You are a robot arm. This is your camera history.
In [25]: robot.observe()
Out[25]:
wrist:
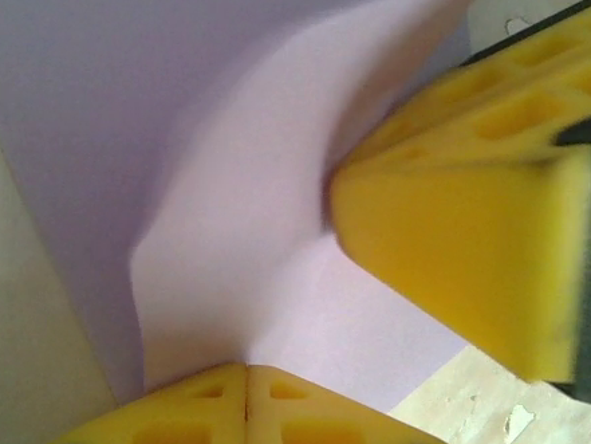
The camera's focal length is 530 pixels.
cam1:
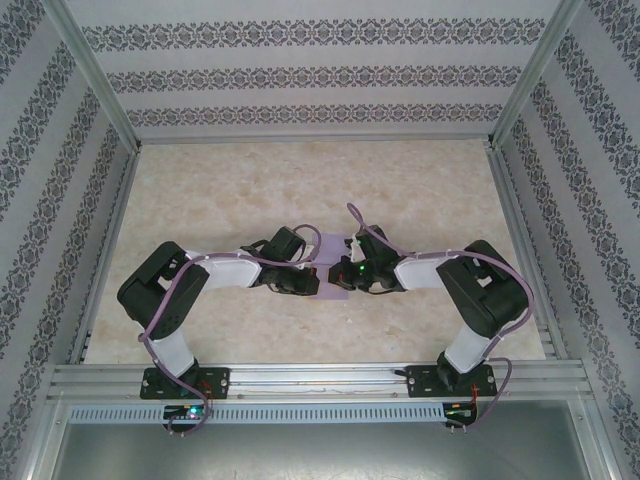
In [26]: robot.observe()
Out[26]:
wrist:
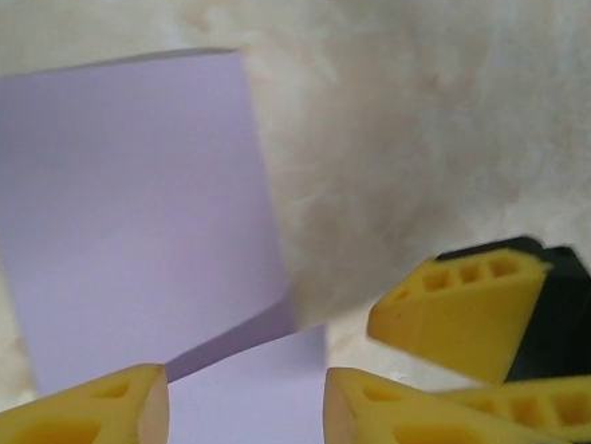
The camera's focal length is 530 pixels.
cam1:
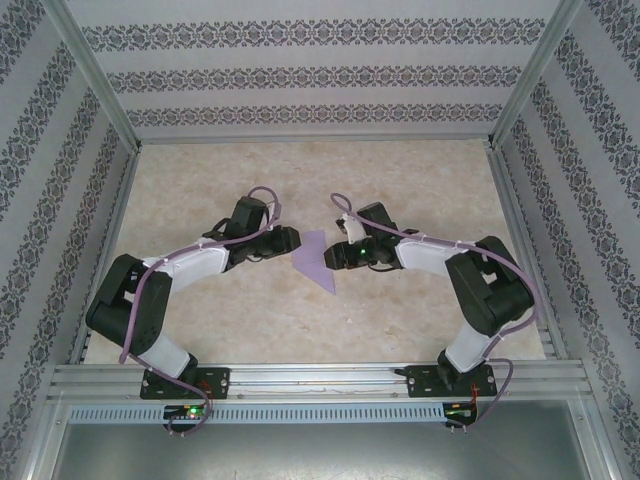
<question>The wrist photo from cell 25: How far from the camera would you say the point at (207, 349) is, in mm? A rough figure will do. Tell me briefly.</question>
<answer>Close to 90 millimetres.</answer>
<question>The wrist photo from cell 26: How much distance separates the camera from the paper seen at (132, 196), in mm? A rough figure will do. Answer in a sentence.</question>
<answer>The camera is 161 millimetres from the paper seen at (132, 196).</answer>
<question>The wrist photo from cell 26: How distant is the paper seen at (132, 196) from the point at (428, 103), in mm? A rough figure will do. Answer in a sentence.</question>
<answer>That's roughly 181 millimetres.</answer>
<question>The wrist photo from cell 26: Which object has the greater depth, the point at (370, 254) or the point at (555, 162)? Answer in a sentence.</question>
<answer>The farther one is the point at (555, 162).</answer>
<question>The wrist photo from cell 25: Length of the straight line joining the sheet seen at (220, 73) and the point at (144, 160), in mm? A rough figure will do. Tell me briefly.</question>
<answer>Somewhere around 18 millimetres.</answer>
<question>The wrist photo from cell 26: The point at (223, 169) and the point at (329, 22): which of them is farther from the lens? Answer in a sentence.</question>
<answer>My answer is the point at (329, 22).</answer>
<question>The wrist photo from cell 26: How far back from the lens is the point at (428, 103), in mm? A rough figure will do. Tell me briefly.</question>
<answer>Close to 284 millimetres.</answer>
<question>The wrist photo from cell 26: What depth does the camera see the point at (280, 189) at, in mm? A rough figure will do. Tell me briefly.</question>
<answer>207 millimetres from the camera.</answer>
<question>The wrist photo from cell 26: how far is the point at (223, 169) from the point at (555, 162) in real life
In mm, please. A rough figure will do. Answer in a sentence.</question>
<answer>I'd say 316 millimetres.</answer>
